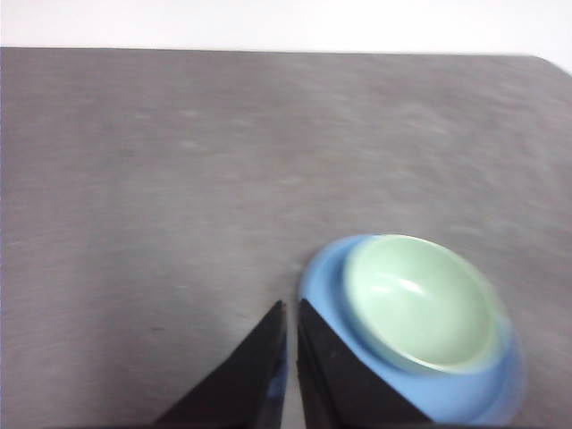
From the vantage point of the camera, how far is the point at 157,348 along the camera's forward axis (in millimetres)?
343

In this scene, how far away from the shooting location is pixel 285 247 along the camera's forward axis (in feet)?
1.475

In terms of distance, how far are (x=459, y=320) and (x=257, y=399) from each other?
0.369m

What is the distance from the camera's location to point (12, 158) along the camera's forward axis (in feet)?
1.535

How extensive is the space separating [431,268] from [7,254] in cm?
41.2

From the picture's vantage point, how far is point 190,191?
1.586 feet

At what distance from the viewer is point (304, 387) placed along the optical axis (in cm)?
11.1

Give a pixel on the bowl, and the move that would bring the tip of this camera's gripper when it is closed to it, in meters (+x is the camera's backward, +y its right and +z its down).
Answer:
[420, 303], offset (-0.297, 0.131, 0.062)

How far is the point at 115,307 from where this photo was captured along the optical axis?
0.362m

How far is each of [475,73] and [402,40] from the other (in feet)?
0.585

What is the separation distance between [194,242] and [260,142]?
0.208 meters

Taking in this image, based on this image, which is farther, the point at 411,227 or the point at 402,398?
the point at 411,227

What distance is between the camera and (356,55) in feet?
2.807

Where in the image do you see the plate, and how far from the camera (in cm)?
(325, 296), 40.5 cm

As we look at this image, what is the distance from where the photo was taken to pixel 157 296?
378mm

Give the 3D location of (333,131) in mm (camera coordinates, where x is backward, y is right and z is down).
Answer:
(-636, 64, -131)

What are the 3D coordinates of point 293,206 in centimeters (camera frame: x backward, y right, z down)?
(-49.7, 0.1, -1.0)

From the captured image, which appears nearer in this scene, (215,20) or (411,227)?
(411,227)

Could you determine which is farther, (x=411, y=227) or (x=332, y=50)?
(x=332, y=50)
